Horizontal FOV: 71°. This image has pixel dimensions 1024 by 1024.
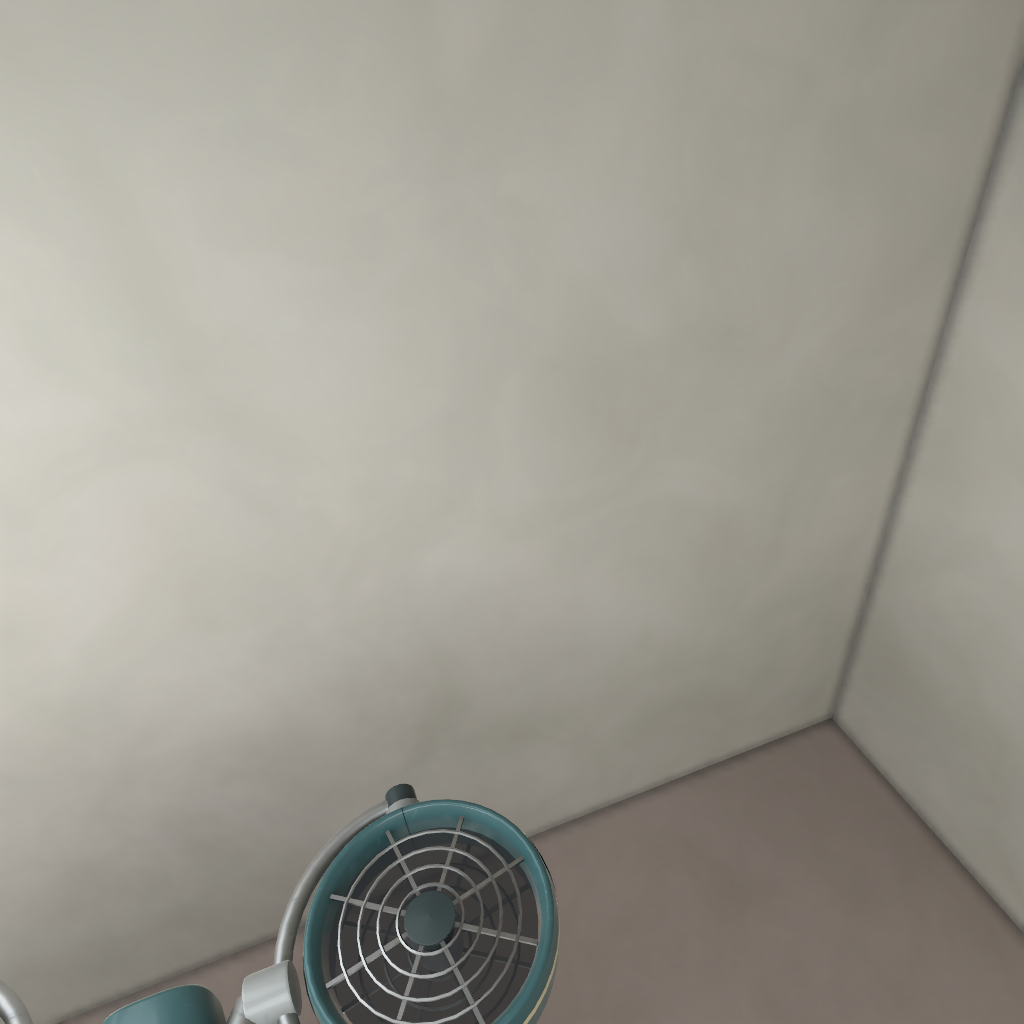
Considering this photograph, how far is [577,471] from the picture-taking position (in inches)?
53.46

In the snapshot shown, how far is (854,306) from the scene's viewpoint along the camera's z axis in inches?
53.86

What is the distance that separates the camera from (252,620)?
1.290 m

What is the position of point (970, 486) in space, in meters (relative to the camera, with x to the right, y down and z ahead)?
(0.980, -0.055, 1.529)

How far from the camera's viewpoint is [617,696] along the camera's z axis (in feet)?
5.907

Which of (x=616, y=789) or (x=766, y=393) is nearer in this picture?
(x=766, y=393)

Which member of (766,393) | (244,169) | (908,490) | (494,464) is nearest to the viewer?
(244,169)

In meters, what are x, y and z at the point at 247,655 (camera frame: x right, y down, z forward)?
(-0.492, 0.267, 1.330)

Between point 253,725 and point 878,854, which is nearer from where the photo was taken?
point 253,725

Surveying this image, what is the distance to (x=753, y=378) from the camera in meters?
1.380

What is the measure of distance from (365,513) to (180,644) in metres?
0.405

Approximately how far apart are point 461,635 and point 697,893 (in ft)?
3.329

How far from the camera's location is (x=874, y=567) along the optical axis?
187.6cm

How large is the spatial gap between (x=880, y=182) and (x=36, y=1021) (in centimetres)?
257.2

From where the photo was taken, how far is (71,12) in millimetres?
771

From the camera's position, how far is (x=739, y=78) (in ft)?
3.461

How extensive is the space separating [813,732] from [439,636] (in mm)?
1383

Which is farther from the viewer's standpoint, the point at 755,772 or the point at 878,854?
the point at 755,772

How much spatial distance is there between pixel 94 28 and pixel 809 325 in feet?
3.885

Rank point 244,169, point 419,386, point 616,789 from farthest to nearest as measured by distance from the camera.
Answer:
point 616,789 → point 419,386 → point 244,169

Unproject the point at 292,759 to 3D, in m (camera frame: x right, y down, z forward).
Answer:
(-0.468, 0.527, 1.524)

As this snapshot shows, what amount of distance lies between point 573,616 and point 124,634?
874 mm

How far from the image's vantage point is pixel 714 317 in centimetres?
127.2
